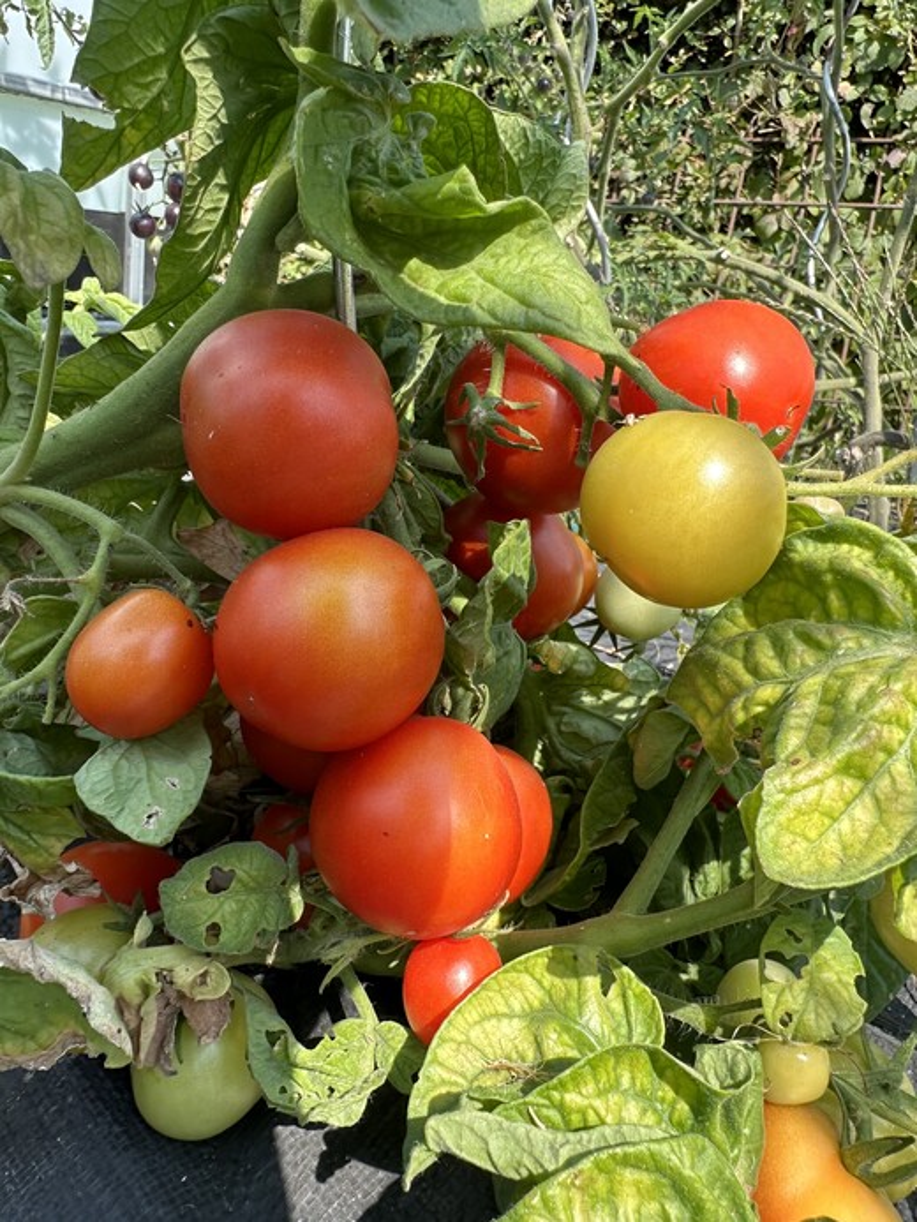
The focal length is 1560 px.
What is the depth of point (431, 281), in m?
0.413
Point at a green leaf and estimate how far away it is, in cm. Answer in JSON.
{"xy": [438, 226], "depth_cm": 41.4}
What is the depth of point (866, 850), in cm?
42.6
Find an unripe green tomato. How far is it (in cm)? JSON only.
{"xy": [200, 1083], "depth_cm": 50.1}
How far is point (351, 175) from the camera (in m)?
0.417
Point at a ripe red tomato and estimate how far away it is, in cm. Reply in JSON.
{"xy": [288, 422], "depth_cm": 44.4}
